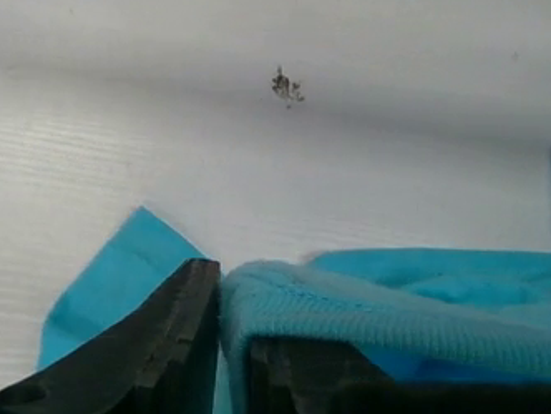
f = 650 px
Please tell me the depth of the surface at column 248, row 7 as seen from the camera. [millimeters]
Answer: roughly 339 millimetres
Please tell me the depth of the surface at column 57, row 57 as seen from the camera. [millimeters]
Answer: roughly 311 millimetres
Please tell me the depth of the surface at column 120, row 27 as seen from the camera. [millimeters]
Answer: roughly 320 millimetres
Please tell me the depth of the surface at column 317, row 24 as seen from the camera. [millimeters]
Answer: roughly 349 millimetres
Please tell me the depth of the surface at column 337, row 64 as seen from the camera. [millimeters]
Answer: roughly 349 millimetres
